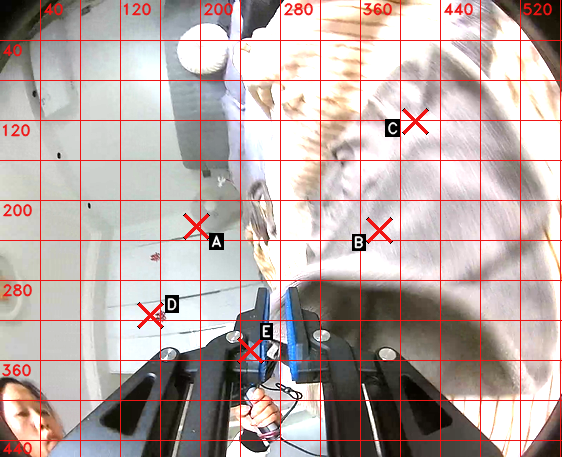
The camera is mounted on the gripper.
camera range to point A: 224 cm
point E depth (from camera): 7 cm
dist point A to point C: 233 cm
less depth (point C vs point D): Point C
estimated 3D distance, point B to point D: 211 cm
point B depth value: 19 cm
